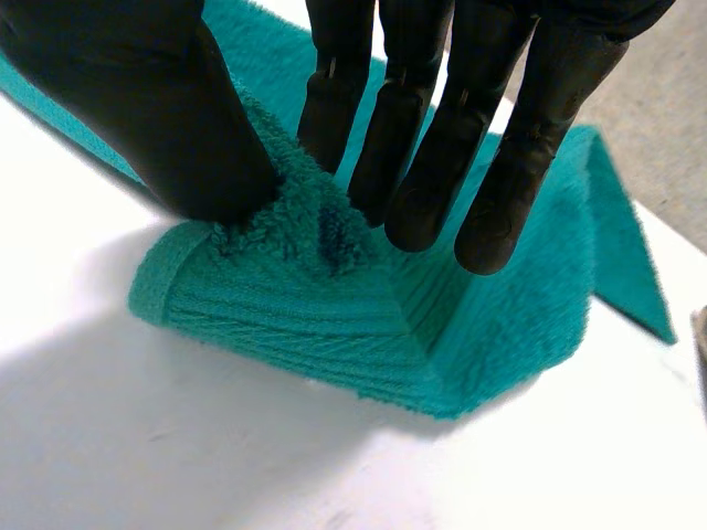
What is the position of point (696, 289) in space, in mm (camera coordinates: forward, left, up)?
(383, -308, -25)

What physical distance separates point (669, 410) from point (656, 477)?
5.6cm

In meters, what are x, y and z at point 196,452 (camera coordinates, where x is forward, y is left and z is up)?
(0.094, 0.033, -0.041)

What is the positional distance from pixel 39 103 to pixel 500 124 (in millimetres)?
421

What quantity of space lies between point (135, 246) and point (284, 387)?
5.8 centimetres

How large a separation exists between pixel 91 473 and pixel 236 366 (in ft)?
0.128

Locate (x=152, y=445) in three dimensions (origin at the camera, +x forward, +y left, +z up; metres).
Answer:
(0.091, 0.041, -0.039)

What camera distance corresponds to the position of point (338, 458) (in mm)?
109

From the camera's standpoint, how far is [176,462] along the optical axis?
0.091 metres

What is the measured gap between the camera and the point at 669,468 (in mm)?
174

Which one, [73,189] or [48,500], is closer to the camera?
[48,500]

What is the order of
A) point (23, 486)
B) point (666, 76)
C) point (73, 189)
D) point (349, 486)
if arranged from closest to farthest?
point (23, 486)
point (349, 486)
point (73, 189)
point (666, 76)

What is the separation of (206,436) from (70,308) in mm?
44

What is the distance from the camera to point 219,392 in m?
0.106

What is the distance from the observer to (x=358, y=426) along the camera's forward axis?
118 mm

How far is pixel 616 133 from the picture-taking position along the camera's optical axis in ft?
1.778

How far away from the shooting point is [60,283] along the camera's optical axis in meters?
0.105

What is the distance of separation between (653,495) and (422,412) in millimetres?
100

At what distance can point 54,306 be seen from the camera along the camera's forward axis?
0.101 m

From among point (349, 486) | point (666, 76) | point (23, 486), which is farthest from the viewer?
point (666, 76)

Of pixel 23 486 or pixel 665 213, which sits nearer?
pixel 23 486

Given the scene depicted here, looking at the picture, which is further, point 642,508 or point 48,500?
point 642,508

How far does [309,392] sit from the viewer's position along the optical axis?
11.8 cm
